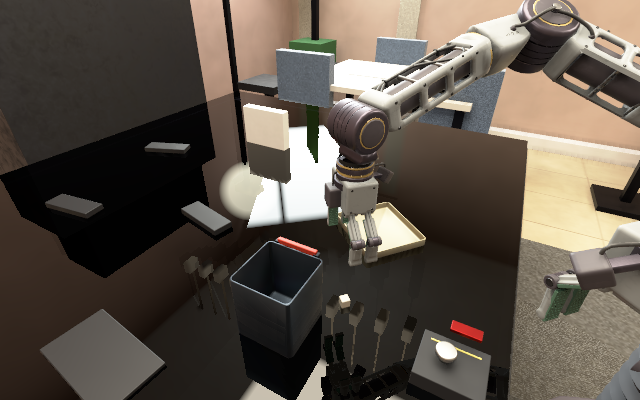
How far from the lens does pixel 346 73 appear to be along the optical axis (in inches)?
109.76

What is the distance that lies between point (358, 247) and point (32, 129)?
174.8cm

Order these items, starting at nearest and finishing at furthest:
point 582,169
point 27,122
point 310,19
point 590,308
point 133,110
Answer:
1. point 27,122
2. point 590,308
3. point 133,110
4. point 582,169
5. point 310,19

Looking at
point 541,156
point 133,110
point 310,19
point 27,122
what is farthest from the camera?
point 310,19

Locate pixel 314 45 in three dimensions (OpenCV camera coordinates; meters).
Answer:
(-0.054, -1.506, 3.384)

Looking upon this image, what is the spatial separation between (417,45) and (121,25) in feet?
7.41

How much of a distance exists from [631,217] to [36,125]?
138.85 inches

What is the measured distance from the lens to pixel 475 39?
57.9 centimetres

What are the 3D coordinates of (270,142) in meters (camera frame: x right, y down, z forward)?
(-0.210, -0.244, 1.474)

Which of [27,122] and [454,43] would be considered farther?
[27,122]

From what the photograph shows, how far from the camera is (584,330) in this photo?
157.6cm

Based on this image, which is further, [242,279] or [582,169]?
[582,169]

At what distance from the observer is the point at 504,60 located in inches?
23.85

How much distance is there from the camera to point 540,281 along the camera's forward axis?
183.2 centimetres

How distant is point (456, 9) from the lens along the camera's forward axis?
3.18 m

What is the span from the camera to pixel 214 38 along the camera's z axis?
3051 mm

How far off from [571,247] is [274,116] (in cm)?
194.2

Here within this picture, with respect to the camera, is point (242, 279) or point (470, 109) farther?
point (470, 109)

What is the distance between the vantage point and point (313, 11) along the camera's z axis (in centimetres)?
342.4

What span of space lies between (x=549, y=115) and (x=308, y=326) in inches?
137.27

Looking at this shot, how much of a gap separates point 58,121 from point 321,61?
156.8 cm

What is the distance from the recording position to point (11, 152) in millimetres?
1627

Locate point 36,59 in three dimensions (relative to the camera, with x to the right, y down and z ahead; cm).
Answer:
(-124.6, -61.8, 152.6)
